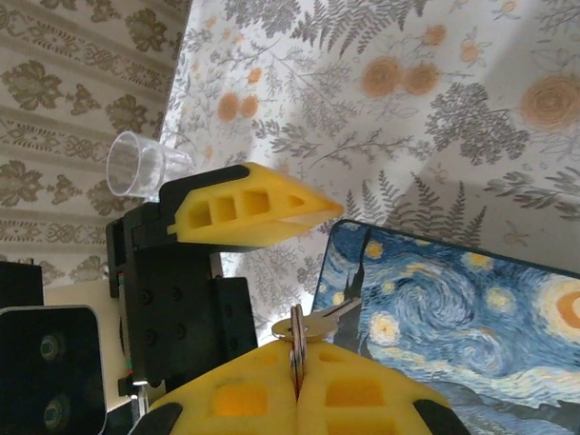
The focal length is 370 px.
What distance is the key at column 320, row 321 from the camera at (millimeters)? I'd estimate 100 millimeters.
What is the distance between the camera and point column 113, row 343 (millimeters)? That's 159 millimeters.
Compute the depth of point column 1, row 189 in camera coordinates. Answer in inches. Maybe 20.5 inches.
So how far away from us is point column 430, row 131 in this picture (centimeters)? The camera is 32.3 centimeters from point column 430, row 131.
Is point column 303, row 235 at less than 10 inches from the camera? No.
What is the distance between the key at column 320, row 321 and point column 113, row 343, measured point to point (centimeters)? Close to 10.6 centimeters.
